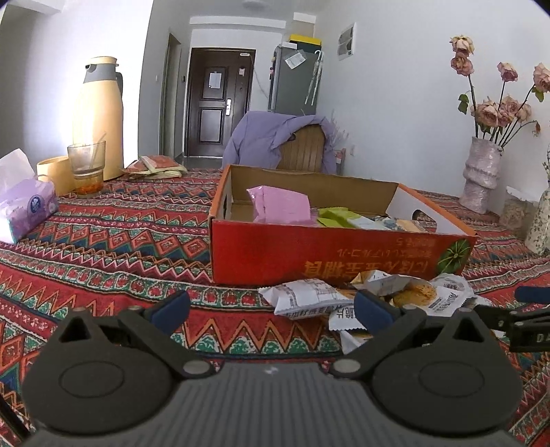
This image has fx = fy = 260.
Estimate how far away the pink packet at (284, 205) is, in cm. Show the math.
True size ≈ 6.2 cm
Opposite edges: (252, 203), (310, 207)
Apparent size = √((310 − 252)² + (207 − 203)²) = 58 px
Depth = focal length × true size ÷ apparent size = 260 × 6.2 ÷ 58 = 27.8 cm
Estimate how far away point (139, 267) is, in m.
0.24
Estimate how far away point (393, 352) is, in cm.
6.5
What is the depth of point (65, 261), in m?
0.23
